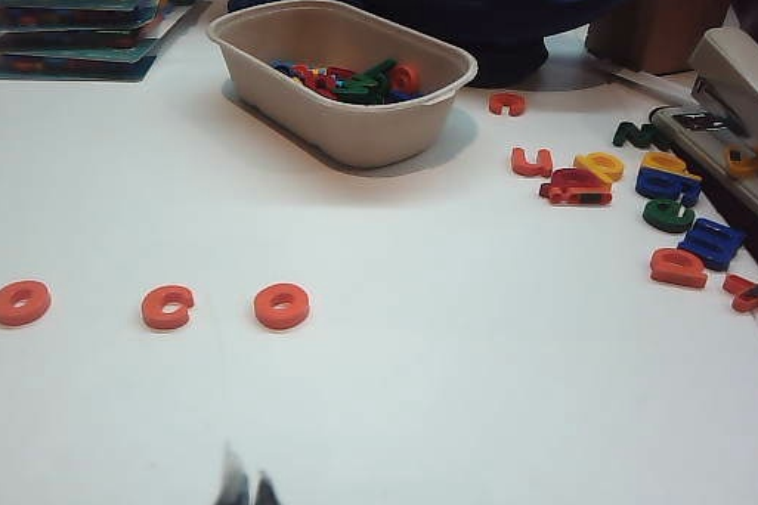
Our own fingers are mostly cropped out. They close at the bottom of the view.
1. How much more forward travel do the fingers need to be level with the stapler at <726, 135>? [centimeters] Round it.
32
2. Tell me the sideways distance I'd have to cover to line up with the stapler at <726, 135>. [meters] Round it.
right by 0.25
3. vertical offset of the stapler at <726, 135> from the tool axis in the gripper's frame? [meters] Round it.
down by 0.08
